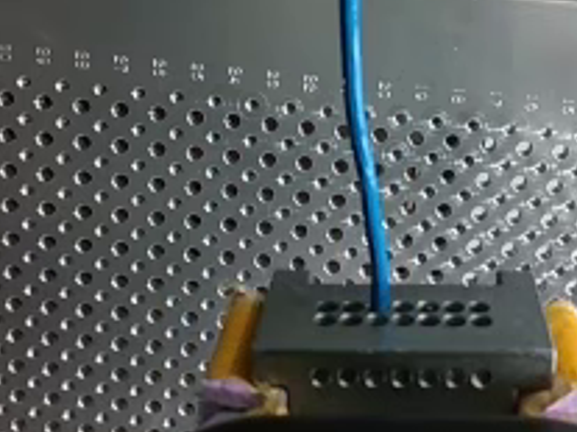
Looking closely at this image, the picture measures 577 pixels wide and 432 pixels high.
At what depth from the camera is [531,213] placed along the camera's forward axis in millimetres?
457

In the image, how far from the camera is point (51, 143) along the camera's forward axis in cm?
47.5

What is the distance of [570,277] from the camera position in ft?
1.53

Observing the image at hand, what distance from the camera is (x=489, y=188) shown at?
45.5 centimetres

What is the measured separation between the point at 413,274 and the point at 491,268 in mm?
45

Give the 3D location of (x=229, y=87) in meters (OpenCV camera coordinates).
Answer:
(-0.031, -0.068, 0.453)

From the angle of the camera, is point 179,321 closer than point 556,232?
No

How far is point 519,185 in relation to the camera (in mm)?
456

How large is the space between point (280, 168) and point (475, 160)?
0.353ft

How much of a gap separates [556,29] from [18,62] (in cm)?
28.2

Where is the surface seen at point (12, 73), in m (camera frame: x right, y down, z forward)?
(-0.144, -0.075, 0.464)

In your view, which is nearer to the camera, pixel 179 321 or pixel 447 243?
pixel 447 243

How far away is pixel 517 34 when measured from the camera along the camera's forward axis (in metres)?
0.43

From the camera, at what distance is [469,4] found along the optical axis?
42.4 cm

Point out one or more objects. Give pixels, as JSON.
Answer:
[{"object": "dark connector", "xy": [399, 355]}]

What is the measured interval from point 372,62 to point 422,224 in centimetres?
9.6

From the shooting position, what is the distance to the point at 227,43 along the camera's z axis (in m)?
0.45

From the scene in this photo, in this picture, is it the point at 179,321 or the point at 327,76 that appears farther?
the point at 179,321
